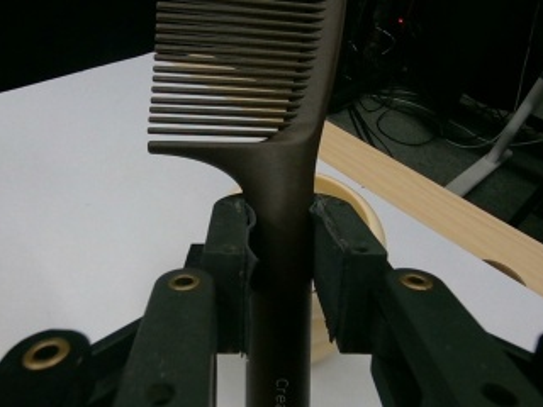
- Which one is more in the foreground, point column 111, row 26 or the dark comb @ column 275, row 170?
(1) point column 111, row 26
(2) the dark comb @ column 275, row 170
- 2
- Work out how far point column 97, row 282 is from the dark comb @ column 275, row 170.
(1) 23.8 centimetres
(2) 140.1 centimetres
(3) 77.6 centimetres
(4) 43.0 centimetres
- 1
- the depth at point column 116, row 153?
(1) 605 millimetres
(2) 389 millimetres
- 2
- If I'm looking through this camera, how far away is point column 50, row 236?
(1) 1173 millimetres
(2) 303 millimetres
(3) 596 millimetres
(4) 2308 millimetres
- 2
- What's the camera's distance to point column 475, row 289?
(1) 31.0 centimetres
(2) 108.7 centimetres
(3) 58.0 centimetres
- 1
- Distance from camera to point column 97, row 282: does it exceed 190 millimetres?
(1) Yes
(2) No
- 1
